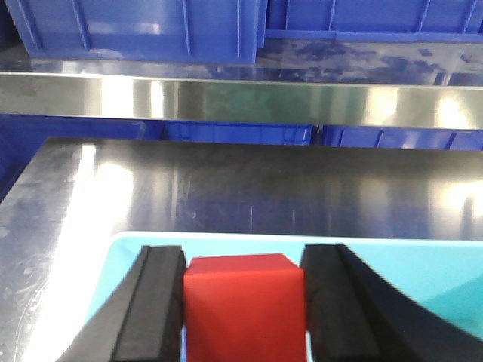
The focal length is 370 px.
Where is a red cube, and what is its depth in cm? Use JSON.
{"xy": [245, 302], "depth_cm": 9.8}
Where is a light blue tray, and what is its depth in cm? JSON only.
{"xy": [438, 273], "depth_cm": 29.6}
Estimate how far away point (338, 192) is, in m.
0.46
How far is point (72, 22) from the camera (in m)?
0.48
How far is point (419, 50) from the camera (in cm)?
57.3
